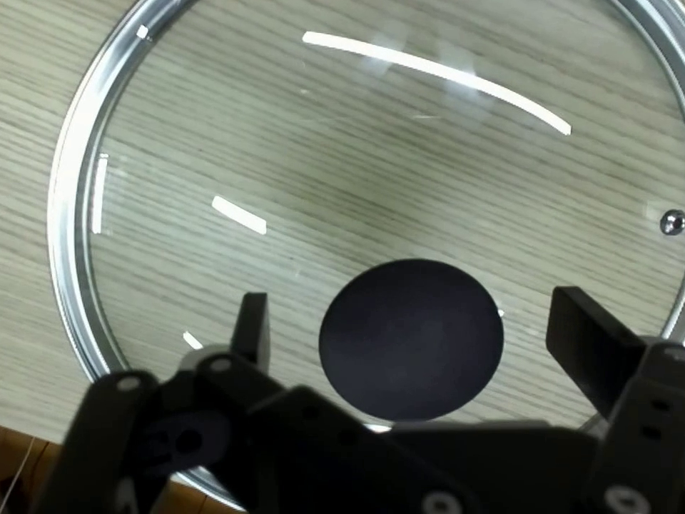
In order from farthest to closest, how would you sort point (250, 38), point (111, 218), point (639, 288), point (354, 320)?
point (639, 288) > point (111, 218) > point (250, 38) > point (354, 320)

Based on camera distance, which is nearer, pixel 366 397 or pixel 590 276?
pixel 366 397

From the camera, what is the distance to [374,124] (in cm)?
20.6

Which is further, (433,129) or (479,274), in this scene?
(479,274)

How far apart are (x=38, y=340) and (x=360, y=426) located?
0.207m

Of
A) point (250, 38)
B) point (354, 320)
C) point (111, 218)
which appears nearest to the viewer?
point (354, 320)

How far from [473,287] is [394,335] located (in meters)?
0.028

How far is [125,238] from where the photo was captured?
0.716 feet

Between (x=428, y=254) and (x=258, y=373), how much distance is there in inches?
5.21

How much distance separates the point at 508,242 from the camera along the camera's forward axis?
8.87 inches

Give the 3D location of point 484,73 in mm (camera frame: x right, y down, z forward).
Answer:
(54, -70, 200)

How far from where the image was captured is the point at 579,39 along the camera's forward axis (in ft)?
0.649

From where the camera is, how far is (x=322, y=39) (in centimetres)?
19.4

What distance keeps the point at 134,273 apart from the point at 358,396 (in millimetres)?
117

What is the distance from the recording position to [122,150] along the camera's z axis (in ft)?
0.673

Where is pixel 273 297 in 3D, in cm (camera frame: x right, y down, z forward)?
(-3.1, 1.8, 23.1)

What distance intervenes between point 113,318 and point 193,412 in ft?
0.488

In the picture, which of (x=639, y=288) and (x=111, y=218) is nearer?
(x=111, y=218)

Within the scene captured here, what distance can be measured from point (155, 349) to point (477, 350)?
0.148 meters

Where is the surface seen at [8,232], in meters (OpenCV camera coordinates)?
(-0.143, -0.011, 0.215)

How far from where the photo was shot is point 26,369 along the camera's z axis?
9.41 inches

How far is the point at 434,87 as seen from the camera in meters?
0.202

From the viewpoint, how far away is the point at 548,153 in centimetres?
21.2
